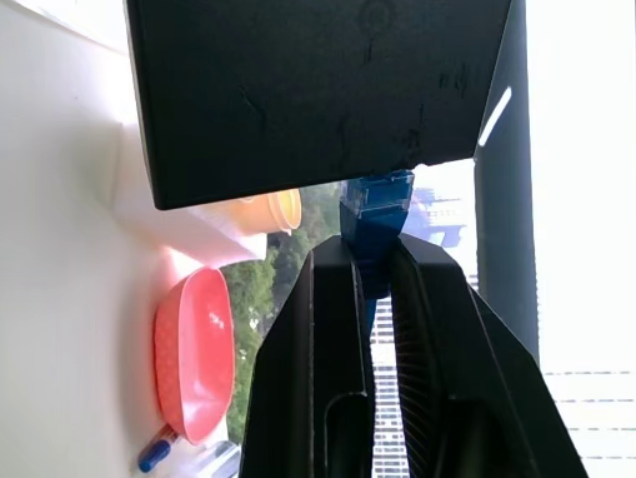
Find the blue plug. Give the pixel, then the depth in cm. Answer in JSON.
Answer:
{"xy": [376, 200], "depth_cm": 8.2}

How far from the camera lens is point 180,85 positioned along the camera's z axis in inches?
2.43

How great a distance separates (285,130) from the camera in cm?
7.0

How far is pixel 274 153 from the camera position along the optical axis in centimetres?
7.1

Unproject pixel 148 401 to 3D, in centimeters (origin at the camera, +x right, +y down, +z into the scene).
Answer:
(-14.9, 14.2, 42.7)

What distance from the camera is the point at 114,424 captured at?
0.374 metres

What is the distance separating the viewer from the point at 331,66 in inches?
2.63

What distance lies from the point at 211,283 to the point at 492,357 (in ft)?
1.485

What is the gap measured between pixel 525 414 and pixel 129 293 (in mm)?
392

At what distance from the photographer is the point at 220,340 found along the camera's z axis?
519mm

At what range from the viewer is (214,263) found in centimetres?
46.9

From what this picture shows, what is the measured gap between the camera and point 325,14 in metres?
0.063

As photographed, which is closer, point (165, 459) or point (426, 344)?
point (426, 344)

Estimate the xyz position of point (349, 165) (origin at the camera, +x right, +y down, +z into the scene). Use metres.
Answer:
(0.005, -0.011, 0.076)

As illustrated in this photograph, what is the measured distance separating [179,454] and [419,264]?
445mm

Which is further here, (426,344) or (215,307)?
(215,307)

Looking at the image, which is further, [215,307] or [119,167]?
[215,307]
